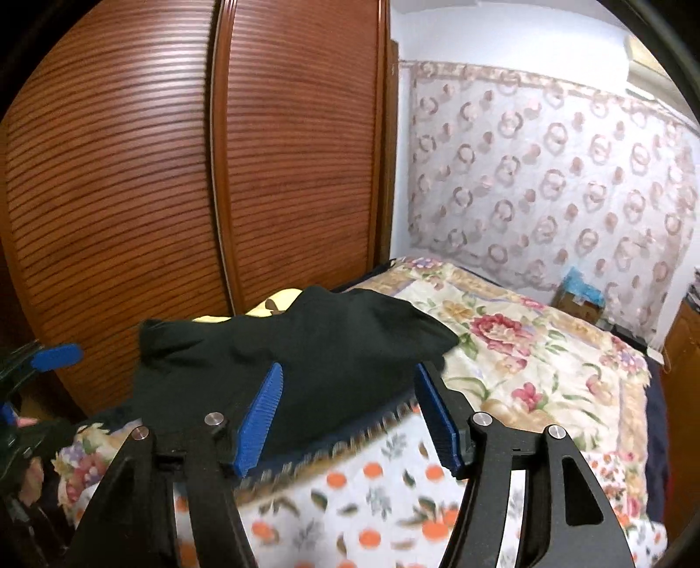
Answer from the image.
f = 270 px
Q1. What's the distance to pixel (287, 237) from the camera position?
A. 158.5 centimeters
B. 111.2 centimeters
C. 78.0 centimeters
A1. B

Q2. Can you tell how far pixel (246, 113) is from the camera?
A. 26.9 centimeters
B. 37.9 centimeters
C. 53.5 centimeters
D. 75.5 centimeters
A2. D

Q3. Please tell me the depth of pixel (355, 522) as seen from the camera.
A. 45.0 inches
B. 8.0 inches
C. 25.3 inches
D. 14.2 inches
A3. B

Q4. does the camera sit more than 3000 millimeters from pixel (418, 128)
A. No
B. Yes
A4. A

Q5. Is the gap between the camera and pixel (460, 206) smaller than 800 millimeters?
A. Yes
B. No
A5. B

